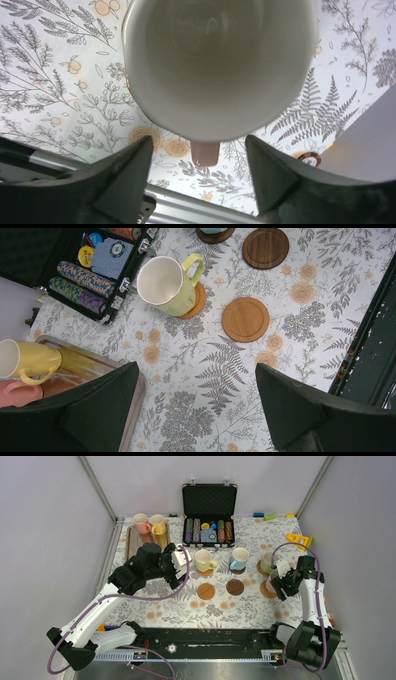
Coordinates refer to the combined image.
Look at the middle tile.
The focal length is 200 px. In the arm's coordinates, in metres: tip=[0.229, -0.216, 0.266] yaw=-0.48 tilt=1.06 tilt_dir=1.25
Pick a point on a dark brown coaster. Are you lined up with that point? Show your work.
Dark brown coaster: at (265, 248)
Going straight down, the gripper lands at: (231, 372)
Offset right in the picture ≈ 0.074 m
Offset up in the picture ≈ 0.245 m
Picture right, in the arm's axes = (cos(yaw), sin(yaw)) = (cos(-0.48), sin(-0.48)) = (0.887, -0.462)
Picture up, in the arm's axes = (-sin(yaw), cos(yaw)) = (0.462, 0.887)
Move = offset right * picture right + offset up * picture up = 0.074 * (0.887, -0.462) + 0.245 * (0.462, 0.887) = (0.179, 0.183) m
Target = tip + move = (0.229, -0.216) + (0.179, 0.183) = (0.408, -0.033) m
Distance to move = sqrt(0.179^2 + 0.183^2) = 0.256 m
Lined up (within 0.02 m)? 0.256 >= 0.02, so no
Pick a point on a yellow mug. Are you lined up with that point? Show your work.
Yellow mug: at (28, 359)
Going straight down, the gripper lands at: (231, 372)
Offset right in the picture ≈ -0.413 m
Offset up in the picture ≈ 0.025 m
Picture right, in the arm's axes = (cos(yaw), sin(yaw)) = (cos(-0.48), sin(-0.48)) = (0.887, -0.462)
Picture up, in the arm's axes = (-sin(yaw), cos(yaw)) = (0.462, 0.887)
Move = offset right * picture right + offset up * picture up = -0.413 * (0.887, -0.462) + 0.025 * (0.462, 0.887) = (-0.355, 0.213) m
Target = tip + move = (0.229, -0.216) + (-0.355, 0.213) = (-0.126, -0.003) m
Distance to move = sqrt((-0.355)^2 + 0.213^2) = 0.414 m
Lined up (within 0.02 m)? 0.414 >= 0.02, so no
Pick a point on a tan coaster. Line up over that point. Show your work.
Tan coaster: at (246, 319)
Going straight down, the gripper lands at: (231, 372)
Offset right in the picture ≈ 0.031 m
Offset up in the picture ≈ 0.102 m
Picture right, in the arm's axes = (cos(yaw), sin(yaw)) = (cos(-0.48), sin(-0.48)) = (0.887, -0.462)
Picture up, in the arm's axes = (-sin(yaw), cos(yaw)) = (0.462, 0.887)
Move = offset right * picture right + offset up * picture up = 0.031 * (0.887, -0.462) + 0.102 * (0.462, 0.887) = (0.075, 0.076) m
Target = tip + move = (0.229, -0.216) + (0.075, 0.076) = (0.304, -0.140) m
Distance to move = sqrt(0.075^2 + 0.076^2) = 0.107 m
Lined up already (within 0.02 m)? 0.107 >= 0.02, so no
